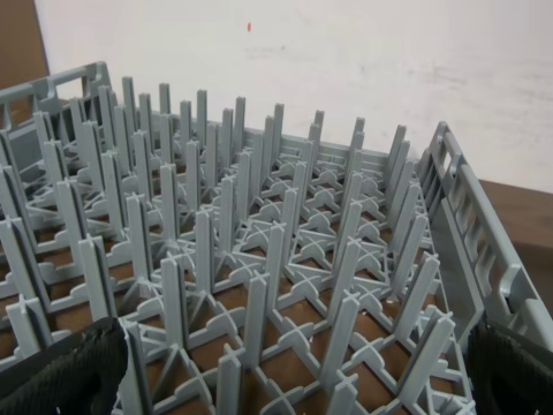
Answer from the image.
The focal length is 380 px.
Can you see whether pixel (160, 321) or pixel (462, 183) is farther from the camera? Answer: Pixel (462, 183).
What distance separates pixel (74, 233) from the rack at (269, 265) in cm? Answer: Approx. 15.0cm.
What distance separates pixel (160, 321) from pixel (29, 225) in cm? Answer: Approx. 13.5cm.
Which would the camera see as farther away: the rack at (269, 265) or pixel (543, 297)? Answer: Pixel (543, 297).
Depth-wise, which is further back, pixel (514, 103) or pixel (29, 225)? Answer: Pixel (514, 103).
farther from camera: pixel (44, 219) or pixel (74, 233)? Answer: Pixel (44, 219).
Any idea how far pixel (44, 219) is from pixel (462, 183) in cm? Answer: Approx. 40.2cm.
